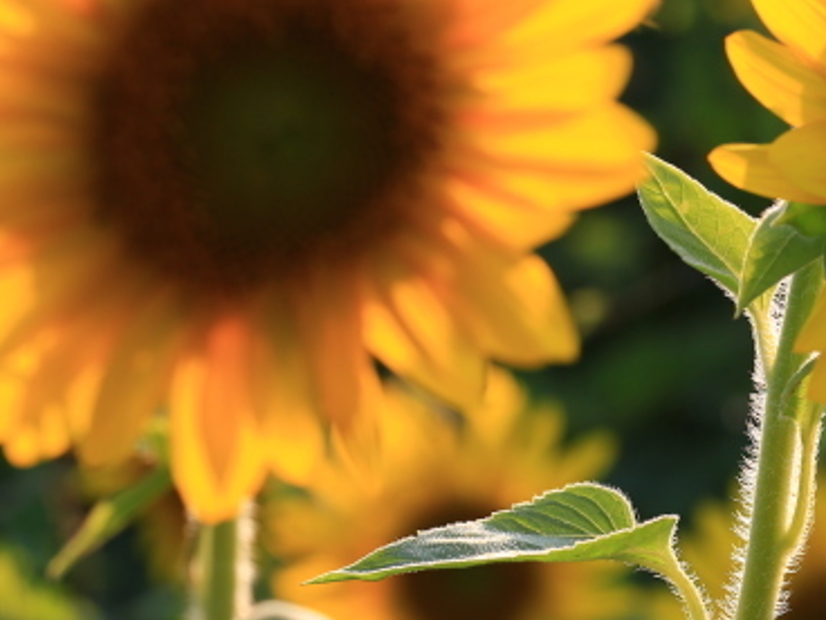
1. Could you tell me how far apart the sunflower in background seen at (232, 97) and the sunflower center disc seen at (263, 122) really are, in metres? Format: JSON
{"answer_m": 0.011}
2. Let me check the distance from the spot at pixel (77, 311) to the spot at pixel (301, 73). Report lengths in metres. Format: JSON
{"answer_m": 0.073}
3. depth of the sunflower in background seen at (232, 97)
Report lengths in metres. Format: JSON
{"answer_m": 0.694}
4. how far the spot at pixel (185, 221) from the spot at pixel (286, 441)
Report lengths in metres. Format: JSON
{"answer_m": 0.059}
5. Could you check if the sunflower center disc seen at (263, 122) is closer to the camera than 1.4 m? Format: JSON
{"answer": true}
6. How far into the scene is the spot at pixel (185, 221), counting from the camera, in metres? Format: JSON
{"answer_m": 0.692}
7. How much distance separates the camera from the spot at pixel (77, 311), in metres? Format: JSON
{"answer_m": 0.674}
